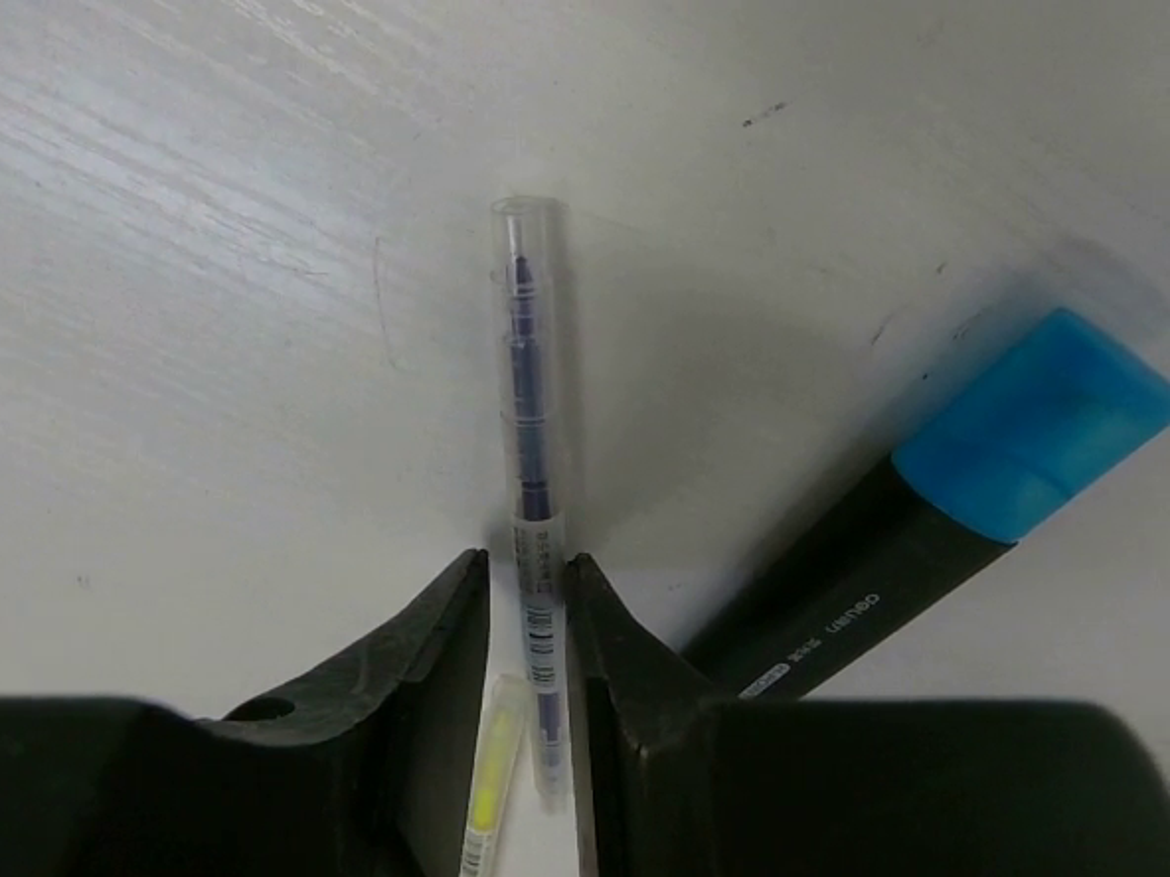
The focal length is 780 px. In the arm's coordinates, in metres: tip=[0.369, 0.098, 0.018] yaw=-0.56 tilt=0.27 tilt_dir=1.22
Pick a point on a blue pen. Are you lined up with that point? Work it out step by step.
Blue pen: pixel (522, 218)
Going straight down, the gripper lands at: (524, 567)
Offset right in the picture ≈ 0.001 m
Offset up in the picture ≈ 0.067 m
Picture right, in the arm's axes = (cos(yaw), sin(yaw)) = (cos(-0.56), sin(-0.56)) = (0.847, -0.531)
Picture up, in the arm's axes = (-sin(yaw), cos(yaw)) = (0.531, 0.847)
Move = offset right × picture right + offset up × picture up = 0.001 × (0.847, -0.531) + 0.067 × (0.531, 0.847) = (0.036, 0.056) m
Target = tip + move = (0.369, 0.098) + (0.036, 0.056) = (0.405, 0.154) m
Length of the move = √(0.036² + 0.056²) = 0.067 m
Lined up (within 0.02 m)? 0.067 ≥ 0.02, so no
